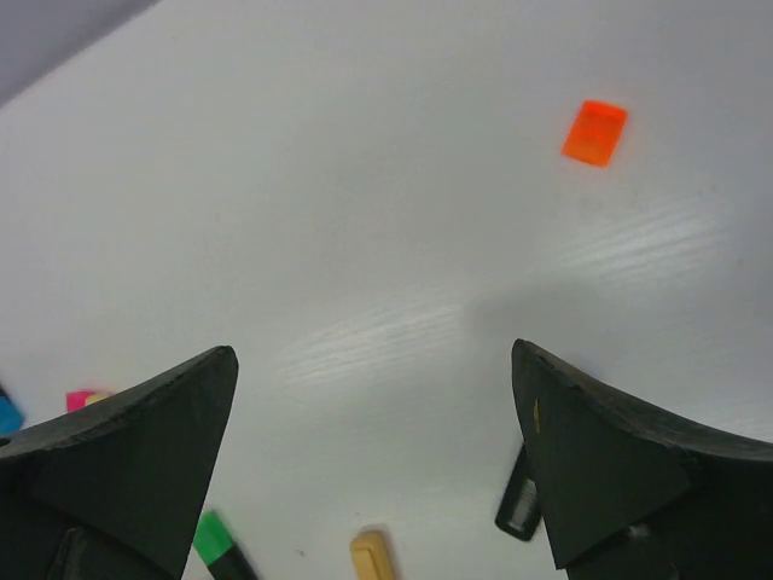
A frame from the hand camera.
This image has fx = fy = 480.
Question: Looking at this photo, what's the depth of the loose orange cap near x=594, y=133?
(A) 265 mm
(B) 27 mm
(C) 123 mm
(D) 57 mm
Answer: (A)

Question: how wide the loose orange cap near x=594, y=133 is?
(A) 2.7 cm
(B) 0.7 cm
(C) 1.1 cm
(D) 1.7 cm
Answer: (A)

